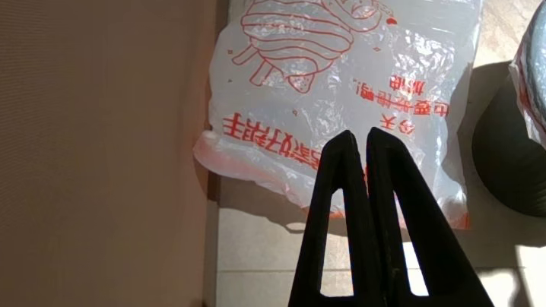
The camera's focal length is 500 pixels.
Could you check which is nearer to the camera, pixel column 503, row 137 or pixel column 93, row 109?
Pixel column 93, row 109.
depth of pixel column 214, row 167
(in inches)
Somewhere near 22.5 inches.
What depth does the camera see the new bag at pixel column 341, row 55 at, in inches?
The camera is 26.9 inches from the new bag at pixel column 341, row 55.
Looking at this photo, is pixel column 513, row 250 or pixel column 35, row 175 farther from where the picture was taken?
It would be pixel column 513, row 250.
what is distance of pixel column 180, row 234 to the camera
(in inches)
The camera is 22.1 inches from pixel column 180, row 234.
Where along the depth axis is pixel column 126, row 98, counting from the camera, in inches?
About 16.1 inches.
